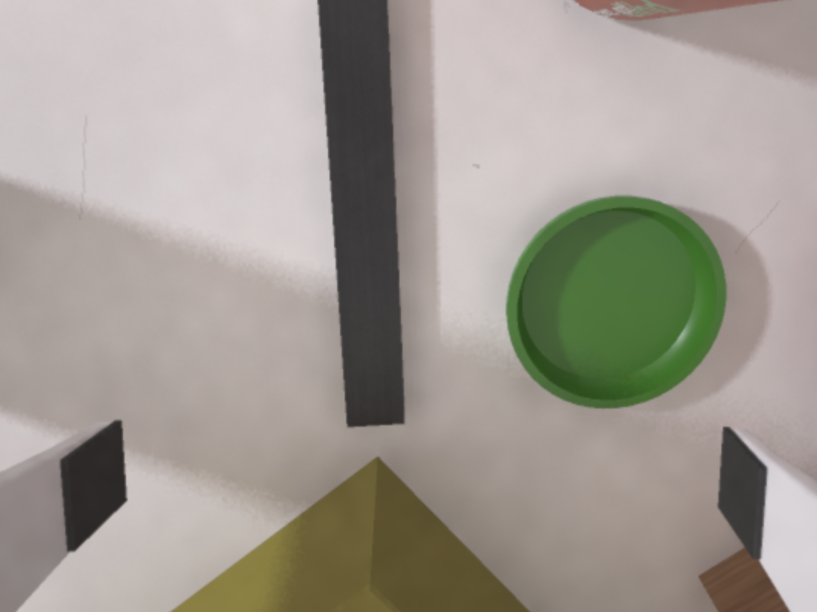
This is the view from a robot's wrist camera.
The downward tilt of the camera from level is 70°.
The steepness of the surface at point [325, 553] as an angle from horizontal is 90°.
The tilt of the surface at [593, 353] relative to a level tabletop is 0°.
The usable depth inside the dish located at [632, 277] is 8 mm.
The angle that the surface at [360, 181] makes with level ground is 0°.
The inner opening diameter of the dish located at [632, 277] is 53 mm.
